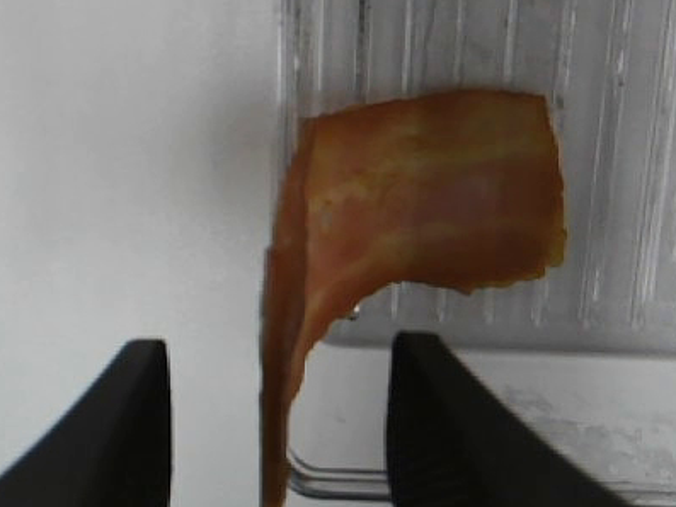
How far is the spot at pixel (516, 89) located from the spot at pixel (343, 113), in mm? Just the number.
41

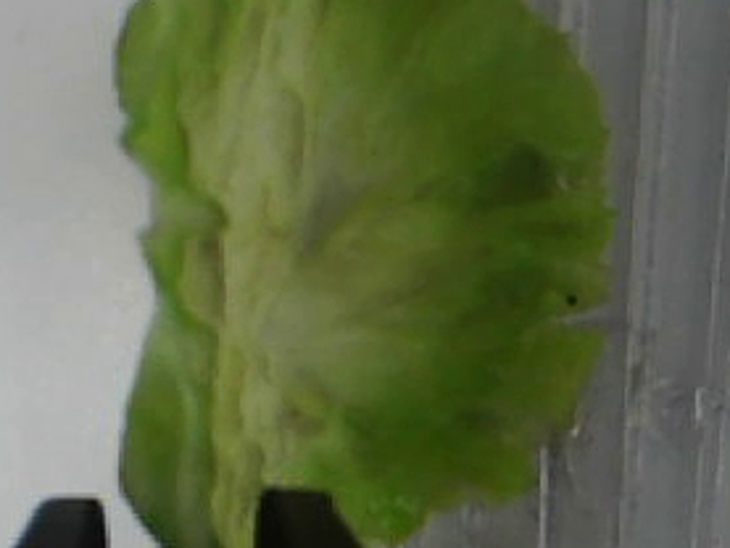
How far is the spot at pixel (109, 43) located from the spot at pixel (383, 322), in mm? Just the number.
52

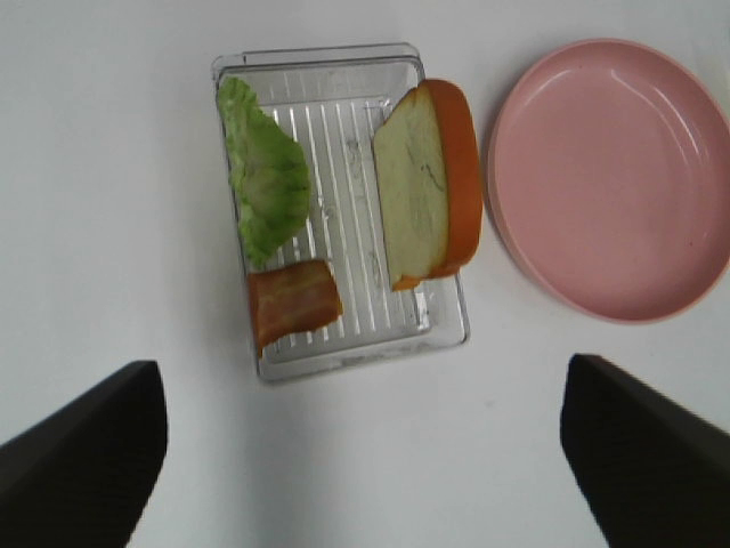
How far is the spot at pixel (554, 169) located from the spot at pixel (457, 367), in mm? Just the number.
167

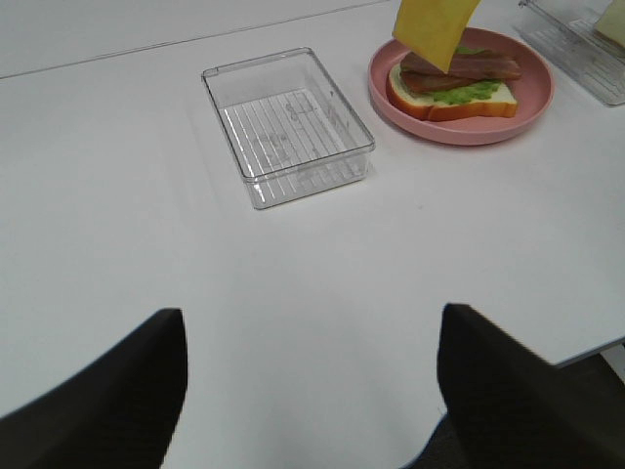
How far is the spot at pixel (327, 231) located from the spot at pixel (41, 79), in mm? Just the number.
445

